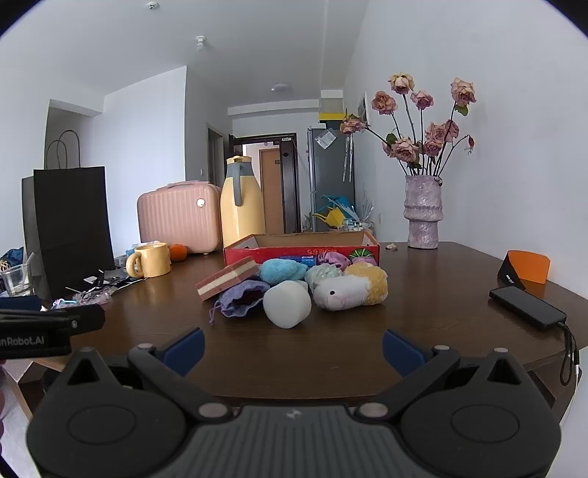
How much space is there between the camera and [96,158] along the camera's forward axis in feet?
9.145

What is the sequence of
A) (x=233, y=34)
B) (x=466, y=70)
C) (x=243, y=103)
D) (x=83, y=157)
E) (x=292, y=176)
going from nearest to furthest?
(x=466, y=70)
(x=233, y=34)
(x=83, y=157)
(x=243, y=103)
(x=292, y=176)

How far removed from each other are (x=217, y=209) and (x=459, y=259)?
29.94 inches

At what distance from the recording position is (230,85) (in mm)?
3341

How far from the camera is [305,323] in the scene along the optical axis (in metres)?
0.376

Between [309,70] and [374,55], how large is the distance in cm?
172.9

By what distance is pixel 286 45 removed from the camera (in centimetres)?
231.2

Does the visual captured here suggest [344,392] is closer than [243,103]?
Yes

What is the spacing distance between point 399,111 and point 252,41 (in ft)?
6.449

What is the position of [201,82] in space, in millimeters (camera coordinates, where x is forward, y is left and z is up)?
(3027, 1300, 2551)

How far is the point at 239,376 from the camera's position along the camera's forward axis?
0.857ft

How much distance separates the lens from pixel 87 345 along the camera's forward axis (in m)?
0.302

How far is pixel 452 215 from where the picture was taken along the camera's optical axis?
3.175ft

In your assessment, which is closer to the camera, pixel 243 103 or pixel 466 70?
pixel 466 70

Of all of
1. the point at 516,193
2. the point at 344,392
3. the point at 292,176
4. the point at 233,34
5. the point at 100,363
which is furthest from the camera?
the point at 292,176

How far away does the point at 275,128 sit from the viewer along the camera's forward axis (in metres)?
4.667

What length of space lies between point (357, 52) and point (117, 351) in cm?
306.8

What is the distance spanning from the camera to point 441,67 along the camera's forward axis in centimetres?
77.4

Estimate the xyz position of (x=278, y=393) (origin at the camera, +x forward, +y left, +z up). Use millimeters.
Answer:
(234, 15, -119)

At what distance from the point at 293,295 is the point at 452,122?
2.410 feet

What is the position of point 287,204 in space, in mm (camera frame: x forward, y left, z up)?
(5054, 149, 1134)

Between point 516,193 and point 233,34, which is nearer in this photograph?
point 516,193

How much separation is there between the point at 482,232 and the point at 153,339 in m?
0.948
